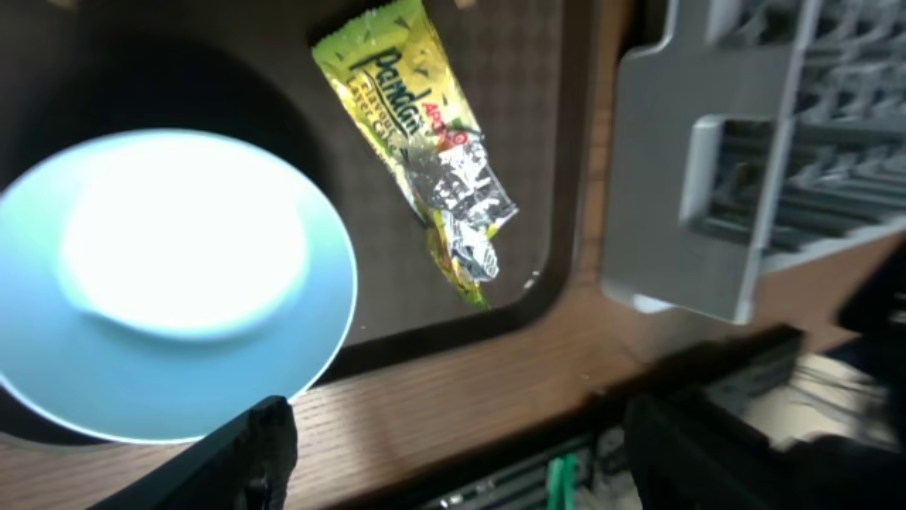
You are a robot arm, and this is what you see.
Operator: How far must I translate sideways so my jaws align with the yellow-green snack wrapper @ (378,57)? I need it in metres. Answer in a sentence.
Robot: In the left-right direction, the yellow-green snack wrapper @ (378,57) is displaced from the claw by 0.034 m left.
Operator: Is the yellow-green snack wrapper @ (378,57) higher or lower than the gripper's aim point in the wrist camera, and by what distance? I need it in metres. Answer in a sentence.
Robot: According to the wrist camera, the yellow-green snack wrapper @ (378,57) sits relative to the claw's center line at 0.062 m up.
Operator: What is the distance between the camera and the yellow-green snack wrapper @ (378,57)? I need it in metres. Answer in a sentence.
Robot: The image puts the yellow-green snack wrapper @ (378,57) at a depth of 0.204 m.
